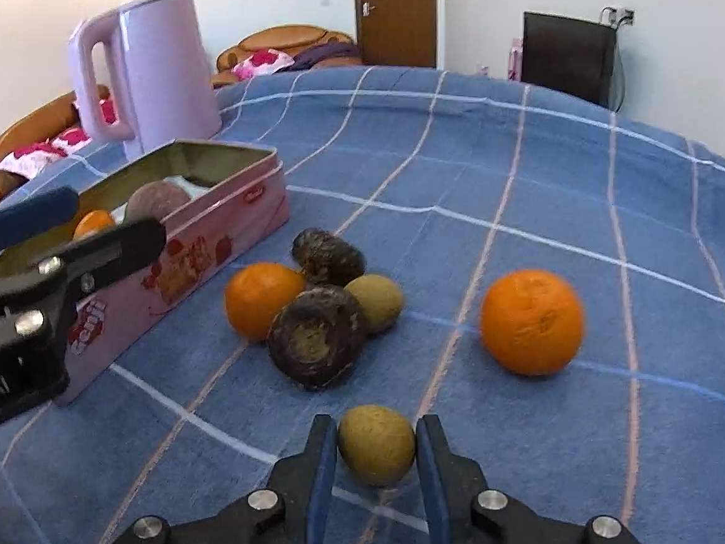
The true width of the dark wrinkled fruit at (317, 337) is 0.040 m.
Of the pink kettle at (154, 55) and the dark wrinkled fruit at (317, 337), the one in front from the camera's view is the dark wrinkled fruit.
